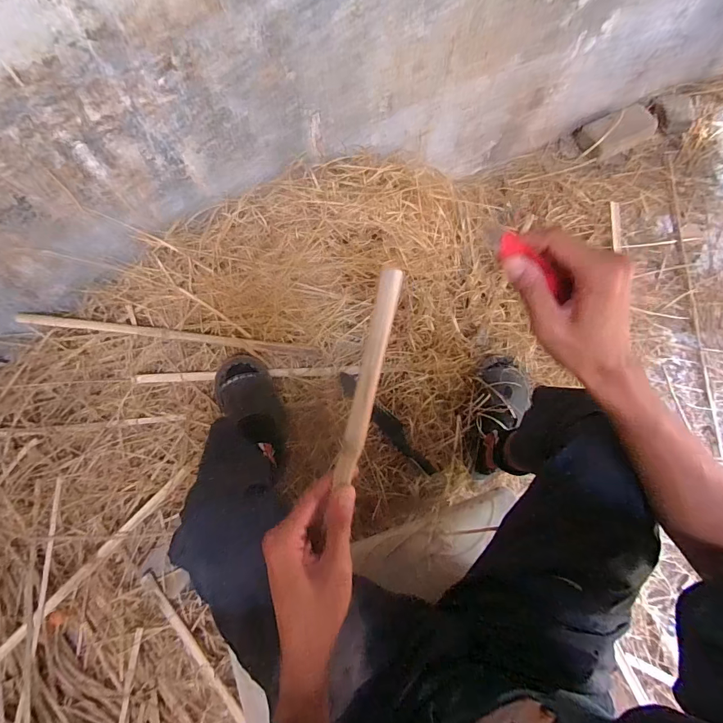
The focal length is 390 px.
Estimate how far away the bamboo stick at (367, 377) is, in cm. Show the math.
Edges: (393, 268), (342, 485)
Actual span ≈ 19.0 cm
Apparent span = √((393 − 342)² + (485 − 268)²) = 223 px
Depth = focal length × actual span ÷ apparent span = 390 × 19.0 ÷ 223 = 33.2 cm
